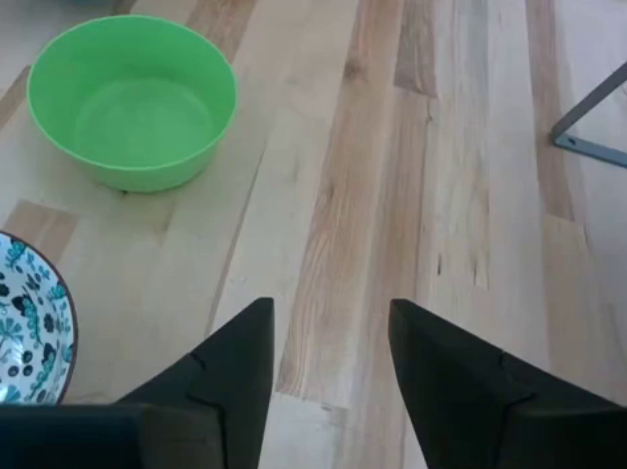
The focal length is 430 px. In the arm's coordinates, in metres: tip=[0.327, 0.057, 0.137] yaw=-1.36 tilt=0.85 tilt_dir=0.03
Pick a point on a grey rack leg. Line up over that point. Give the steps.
Grey rack leg: at (602, 153)
Going straight down, the gripper lands at: (256, 394)
Offset right in the picture ≈ 0.293 m
Offset up in the picture ≈ 0.208 m
Picture right, in the arm's axes = (cos(yaw), sin(yaw)) = (cos(-1.36), sin(-1.36)) = (0.209, -0.978)
Picture up, in the arm's axes = (-sin(yaw), cos(yaw)) = (0.978, 0.209)
Move = offset right × picture right + offset up × picture up = 0.293 × (0.209, -0.978) + 0.208 × (0.978, 0.209) = (0.265, -0.243) m
Goal = tip + move = (0.327, 0.057) + (0.265, -0.243) = (0.592, -0.186) m
Distance to move = √(0.265² + (-0.243)²) = 0.360 m
Lined up to begin with (within 0.02 m)? 0.360 ≥ 0.02, so no
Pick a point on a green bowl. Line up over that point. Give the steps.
Green bowl: at (131, 84)
Going straight down, the gripper lands at: (256, 394)
Offset right in the picture ≈ -0.099 m
Offset up in the picture ≈ 0.204 m
Picture right, in the arm's axes = (cos(yaw), sin(yaw)) = (cos(-1.36), sin(-1.36)) = (0.209, -0.978)
Picture up, in the arm's axes = (-sin(yaw), cos(yaw)) = (0.978, 0.209)
Move = offset right × picture right + offset up × picture up = -0.099 × (0.209, -0.978) + 0.204 × (0.978, 0.209) = (0.179, 0.139) m
Goal = tip + move = (0.327, 0.057) + (0.179, 0.139) = (0.506, 0.196) m
Distance to move = √(0.179² + 0.139²) = 0.227 m
Lined up to begin with (within 0.02 m)? 0.227 ≥ 0.02, so no
